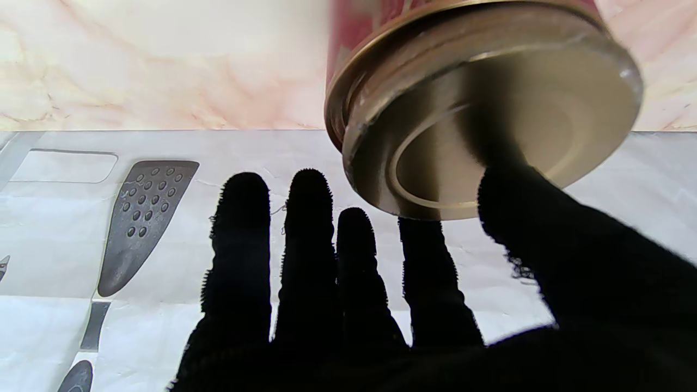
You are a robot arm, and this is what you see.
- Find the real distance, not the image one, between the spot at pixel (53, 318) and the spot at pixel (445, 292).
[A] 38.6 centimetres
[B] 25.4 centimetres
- A
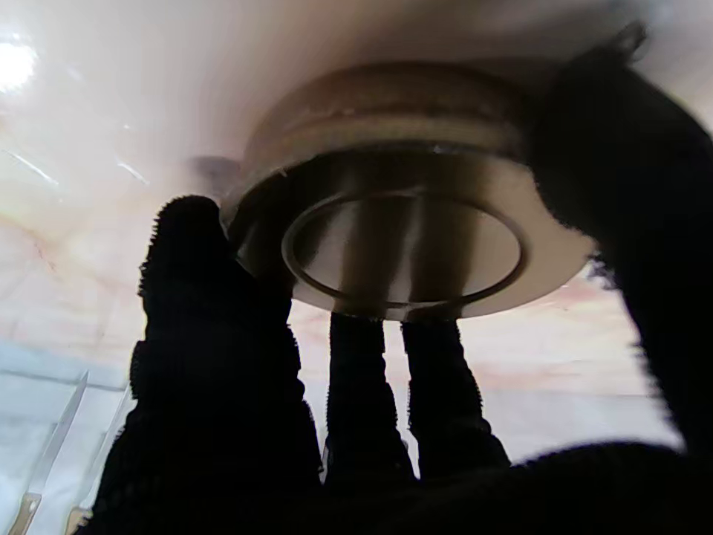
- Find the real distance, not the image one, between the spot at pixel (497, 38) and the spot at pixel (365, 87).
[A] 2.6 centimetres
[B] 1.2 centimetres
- A
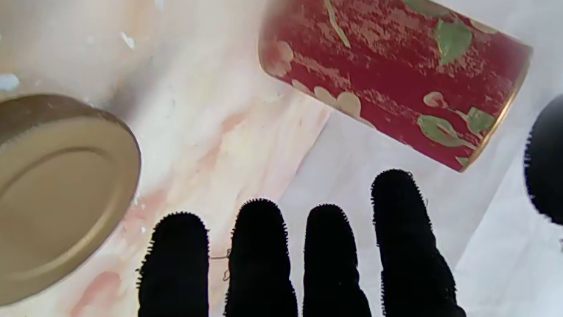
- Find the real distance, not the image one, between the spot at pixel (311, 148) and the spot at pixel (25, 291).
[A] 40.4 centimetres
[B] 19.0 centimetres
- A
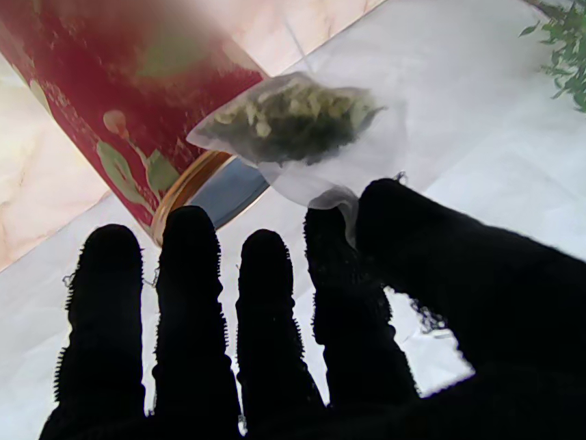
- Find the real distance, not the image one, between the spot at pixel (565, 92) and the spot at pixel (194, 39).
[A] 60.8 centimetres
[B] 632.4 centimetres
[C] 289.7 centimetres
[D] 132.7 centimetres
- A
